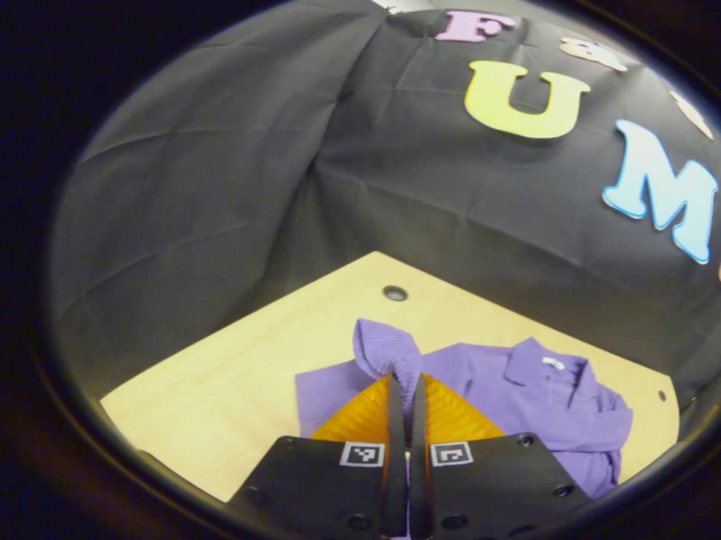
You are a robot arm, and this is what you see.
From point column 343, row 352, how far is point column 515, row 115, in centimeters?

76.8 cm

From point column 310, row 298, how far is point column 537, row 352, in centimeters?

49.1 cm

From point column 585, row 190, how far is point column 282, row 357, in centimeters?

74.6 cm

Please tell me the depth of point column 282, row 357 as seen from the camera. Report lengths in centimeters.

32.7 cm

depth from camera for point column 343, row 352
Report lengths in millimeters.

357 mm

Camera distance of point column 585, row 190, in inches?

13.9 in

